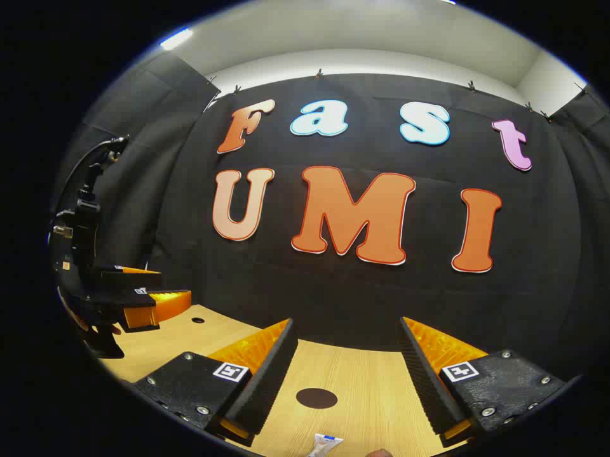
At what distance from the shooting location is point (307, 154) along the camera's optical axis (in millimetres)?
680

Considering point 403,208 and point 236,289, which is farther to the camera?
point 236,289

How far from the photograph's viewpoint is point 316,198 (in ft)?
2.102

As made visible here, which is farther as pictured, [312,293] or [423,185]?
[312,293]

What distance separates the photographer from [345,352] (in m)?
0.554

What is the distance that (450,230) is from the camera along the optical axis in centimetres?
48.6

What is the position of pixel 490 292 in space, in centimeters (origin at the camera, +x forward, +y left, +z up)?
(41.0, -58.2, -23.9)

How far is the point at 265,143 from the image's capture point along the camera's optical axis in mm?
755

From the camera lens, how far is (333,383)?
374 mm

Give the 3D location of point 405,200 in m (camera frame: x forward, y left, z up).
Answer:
(0.542, -0.292, 0.099)

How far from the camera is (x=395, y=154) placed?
57.1 centimetres

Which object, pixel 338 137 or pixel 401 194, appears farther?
pixel 338 137

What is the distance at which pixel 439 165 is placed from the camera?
0.514 metres

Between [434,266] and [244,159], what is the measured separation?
2.711ft

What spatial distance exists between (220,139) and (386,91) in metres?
0.776

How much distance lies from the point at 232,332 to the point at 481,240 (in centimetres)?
91.5

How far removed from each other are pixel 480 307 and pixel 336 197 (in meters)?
0.643

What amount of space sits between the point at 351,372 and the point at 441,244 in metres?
0.511

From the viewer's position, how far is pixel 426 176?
0.527 meters

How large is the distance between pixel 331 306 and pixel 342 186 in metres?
0.436

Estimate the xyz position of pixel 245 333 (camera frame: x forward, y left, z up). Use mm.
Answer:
(628, 240, -424)
